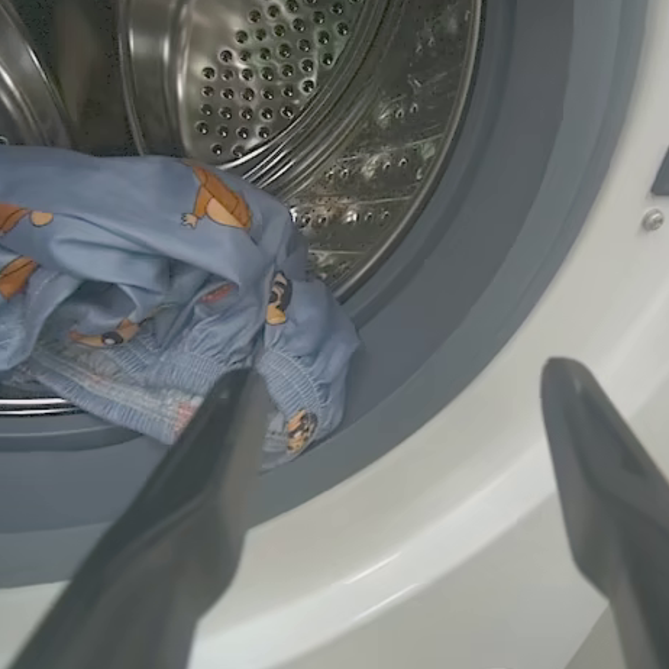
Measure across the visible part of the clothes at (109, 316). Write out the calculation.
True size: about 11.1 cm
Endpoints: (87, 412), (148, 157)
Apparent size = sqrt((148 - 87)^2 + (412 - 157)^2) = 262 px
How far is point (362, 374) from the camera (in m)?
0.287
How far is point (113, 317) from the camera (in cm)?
26.9
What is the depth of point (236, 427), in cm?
8.9
